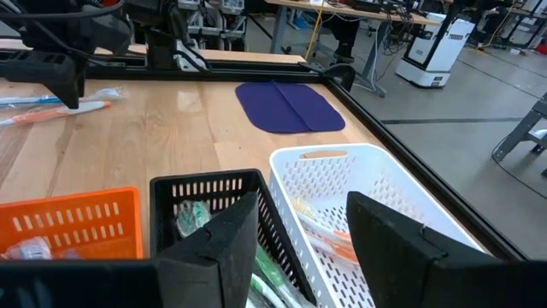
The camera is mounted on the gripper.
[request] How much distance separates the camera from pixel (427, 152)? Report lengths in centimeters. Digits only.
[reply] 218.5
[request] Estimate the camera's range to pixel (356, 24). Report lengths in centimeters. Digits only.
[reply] 278.4
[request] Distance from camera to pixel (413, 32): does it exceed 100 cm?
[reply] Yes
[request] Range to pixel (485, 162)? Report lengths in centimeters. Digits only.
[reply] 223.2
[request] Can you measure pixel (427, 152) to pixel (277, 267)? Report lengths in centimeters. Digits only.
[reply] 231.6
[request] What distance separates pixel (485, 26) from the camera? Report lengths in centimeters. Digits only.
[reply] 554.1
